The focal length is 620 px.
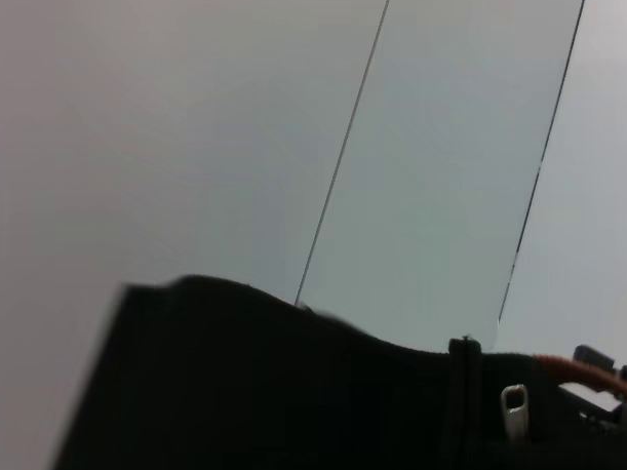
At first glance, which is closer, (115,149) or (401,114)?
(115,149)

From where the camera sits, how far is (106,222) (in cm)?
46.9

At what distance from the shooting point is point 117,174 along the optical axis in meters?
0.468

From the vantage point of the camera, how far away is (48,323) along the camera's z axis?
1.488 feet

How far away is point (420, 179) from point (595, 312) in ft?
1.046

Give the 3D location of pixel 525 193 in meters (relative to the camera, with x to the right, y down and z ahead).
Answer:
(0.309, -0.060, 0.915)

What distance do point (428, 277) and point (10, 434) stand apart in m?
0.487

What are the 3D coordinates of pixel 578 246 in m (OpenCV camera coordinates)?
(0.365, 0.016, 0.871)

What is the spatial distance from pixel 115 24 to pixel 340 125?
242 millimetres

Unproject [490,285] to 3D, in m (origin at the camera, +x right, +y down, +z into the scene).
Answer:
(0.246, 0.071, 0.875)

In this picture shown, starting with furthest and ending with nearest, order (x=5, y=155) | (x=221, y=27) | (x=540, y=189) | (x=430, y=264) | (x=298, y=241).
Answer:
(x=540, y=189) → (x=430, y=264) → (x=298, y=241) → (x=221, y=27) → (x=5, y=155)

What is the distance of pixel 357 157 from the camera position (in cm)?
64.5

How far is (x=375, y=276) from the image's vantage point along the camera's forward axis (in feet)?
2.278

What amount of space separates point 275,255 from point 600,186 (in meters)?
0.529

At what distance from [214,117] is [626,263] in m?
0.599

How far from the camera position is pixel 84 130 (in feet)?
1.466

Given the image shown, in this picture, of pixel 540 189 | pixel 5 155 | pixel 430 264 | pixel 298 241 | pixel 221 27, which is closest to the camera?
pixel 5 155

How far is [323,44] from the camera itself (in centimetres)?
58.9

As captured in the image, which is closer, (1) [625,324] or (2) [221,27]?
(2) [221,27]

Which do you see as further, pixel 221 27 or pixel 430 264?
pixel 430 264

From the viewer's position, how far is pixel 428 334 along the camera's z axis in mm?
786

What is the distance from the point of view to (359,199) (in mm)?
656

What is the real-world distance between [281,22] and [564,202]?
1.765 feet
